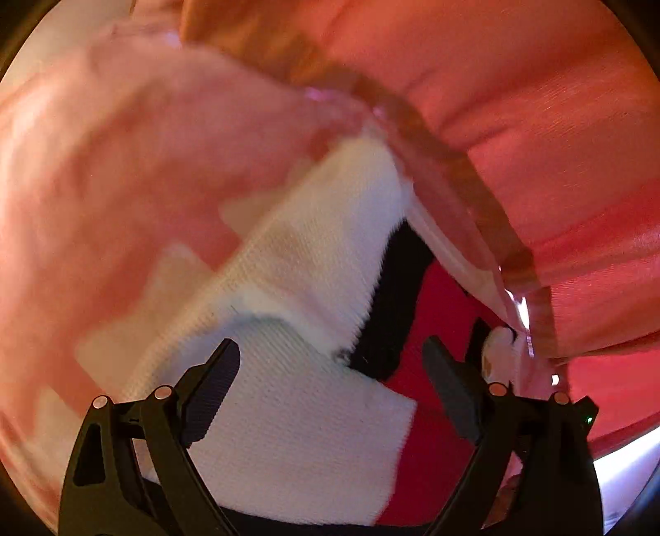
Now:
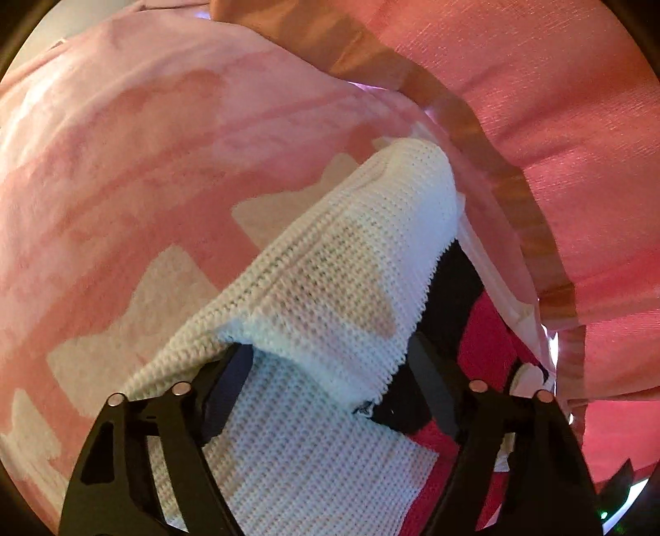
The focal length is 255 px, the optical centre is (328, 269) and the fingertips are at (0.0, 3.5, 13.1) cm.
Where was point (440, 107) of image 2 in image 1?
[387, 105]
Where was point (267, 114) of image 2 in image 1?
[239, 128]
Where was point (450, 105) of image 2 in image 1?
[395, 103]
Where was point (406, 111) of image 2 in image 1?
[357, 111]
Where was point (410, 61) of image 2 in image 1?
[357, 69]
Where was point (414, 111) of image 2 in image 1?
[364, 111]
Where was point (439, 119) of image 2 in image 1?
[387, 115]
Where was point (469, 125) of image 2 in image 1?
[414, 119]
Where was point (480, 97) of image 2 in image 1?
[421, 94]
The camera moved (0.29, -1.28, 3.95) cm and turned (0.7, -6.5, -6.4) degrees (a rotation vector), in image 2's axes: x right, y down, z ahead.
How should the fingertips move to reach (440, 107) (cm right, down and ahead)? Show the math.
In image 1: (387, 105)
Lens distortion: too large to triangulate
Estimated depth ~ 21.7 cm
Right of the camera ~ 12.3 cm
Down from the camera ~ -17.7 cm
Offset = (right, down, depth) - fingertips = (12.3, -17.7, 21.7) - (0.0, 3.5, 13.1) = (12.3, -21.2, 8.6) cm
Between the fingers? no
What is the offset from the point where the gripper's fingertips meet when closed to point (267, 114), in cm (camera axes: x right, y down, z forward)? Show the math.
In image 1: (239, 128)
Lens distortion: too large to triangulate
Estimated depth ~ 16.8 cm
Right of the camera ~ -4.8 cm
Down from the camera ~ -12.2 cm
Offset = (right, down, depth) - fingertips = (-4.8, -12.2, 16.8) - (0.0, 3.5, 13.1) = (-4.8, -15.7, 3.7) cm
Between the fingers? no
